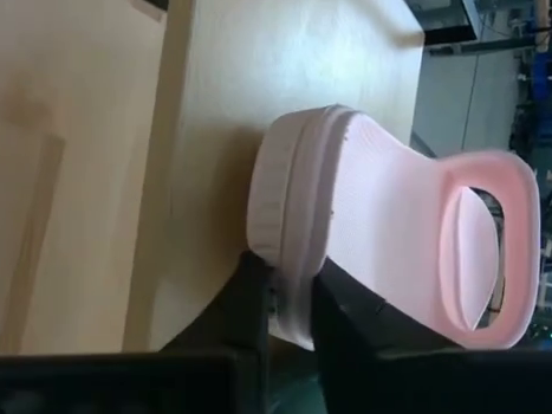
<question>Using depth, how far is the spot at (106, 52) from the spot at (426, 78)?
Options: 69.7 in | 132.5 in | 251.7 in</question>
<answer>132.5 in</answer>
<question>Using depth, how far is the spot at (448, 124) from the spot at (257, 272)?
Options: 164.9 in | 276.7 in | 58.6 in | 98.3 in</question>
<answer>164.9 in</answer>
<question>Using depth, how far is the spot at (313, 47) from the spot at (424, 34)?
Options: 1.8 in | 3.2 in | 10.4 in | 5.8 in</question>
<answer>5.8 in</answer>
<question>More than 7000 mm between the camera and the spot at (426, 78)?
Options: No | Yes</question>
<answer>No</answer>
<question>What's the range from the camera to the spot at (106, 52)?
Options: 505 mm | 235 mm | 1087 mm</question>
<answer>235 mm</answer>
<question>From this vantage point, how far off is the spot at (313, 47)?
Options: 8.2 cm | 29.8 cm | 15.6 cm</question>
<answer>15.6 cm</answer>
